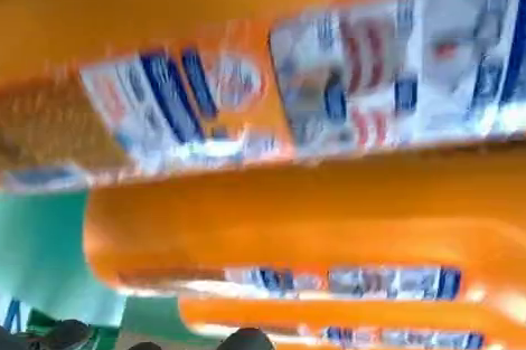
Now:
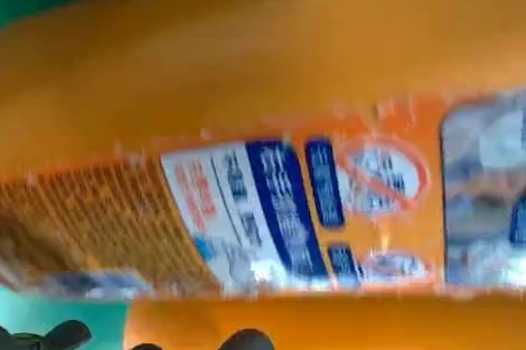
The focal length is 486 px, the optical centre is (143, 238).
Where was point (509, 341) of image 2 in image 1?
[382, 205]
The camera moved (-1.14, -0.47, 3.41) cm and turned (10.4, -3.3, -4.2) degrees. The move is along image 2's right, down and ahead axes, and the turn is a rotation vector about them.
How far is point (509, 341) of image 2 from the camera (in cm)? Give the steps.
Match in image 1: (382, 205)
Lens distortion: too large to triangulate
Depth ≈ 15.9 cm
